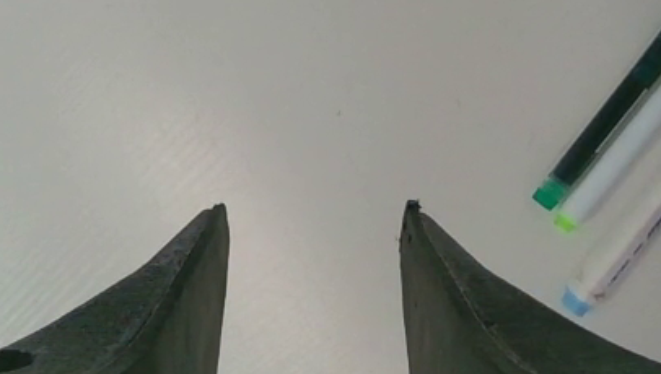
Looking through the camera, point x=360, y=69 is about 12 inches away.
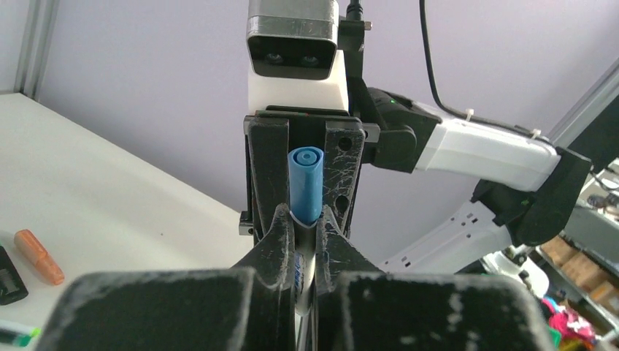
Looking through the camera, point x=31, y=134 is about 22 inches away.
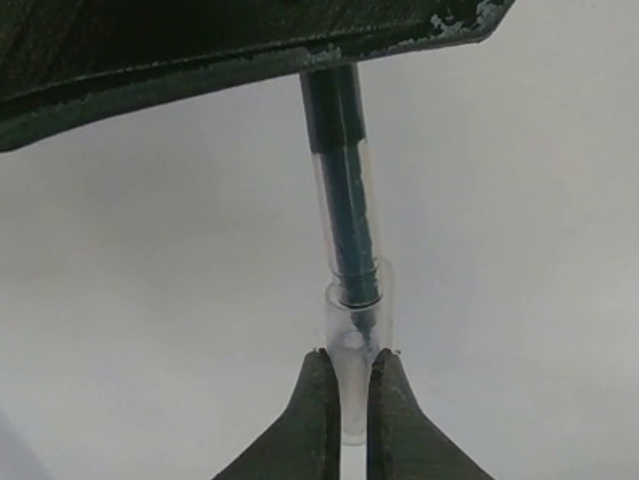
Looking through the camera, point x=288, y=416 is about 4 inches away.
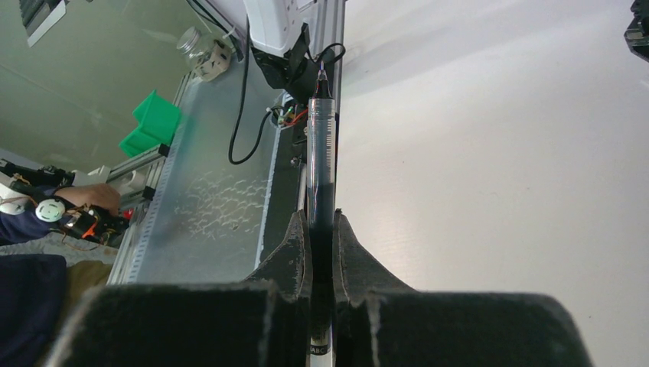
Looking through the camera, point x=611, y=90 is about 13 inches away.
